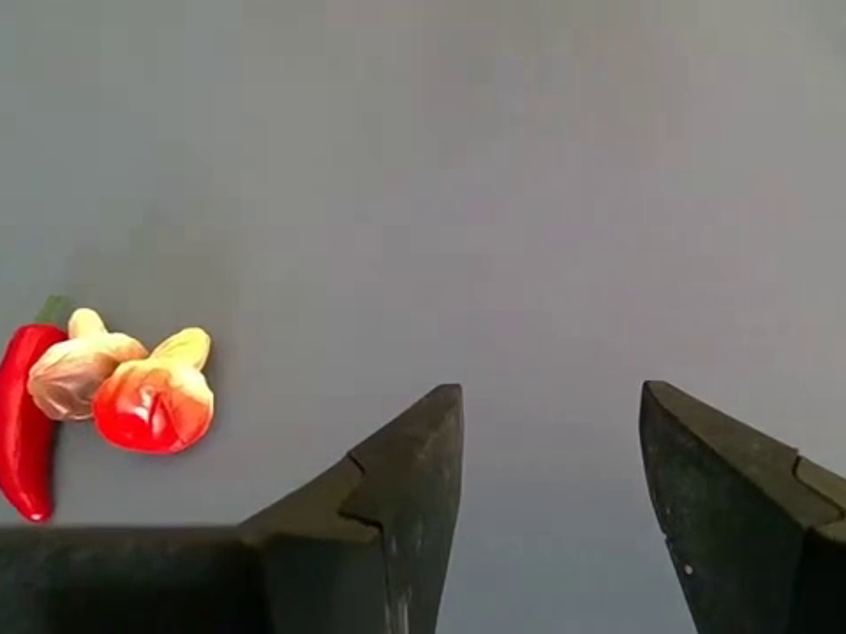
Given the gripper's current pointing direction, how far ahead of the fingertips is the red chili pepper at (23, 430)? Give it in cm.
About 3.4 cm along the axis.
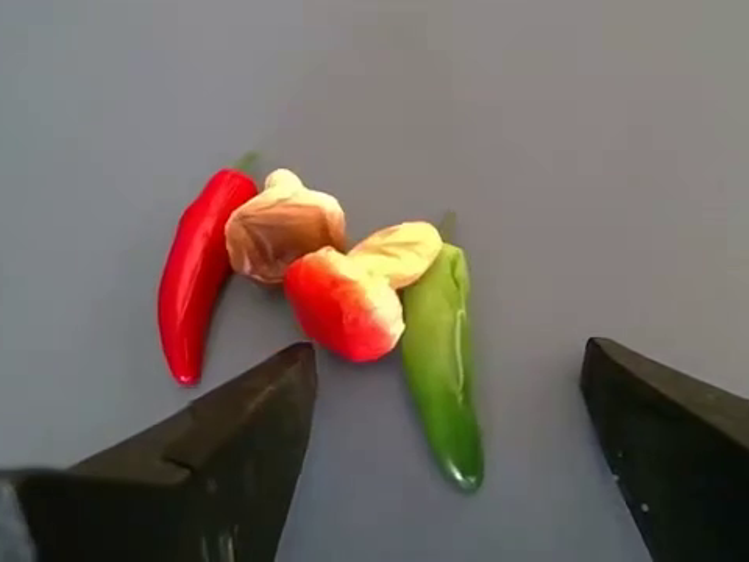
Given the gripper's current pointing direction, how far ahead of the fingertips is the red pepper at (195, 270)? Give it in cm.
About 1.2 cm along the axis.
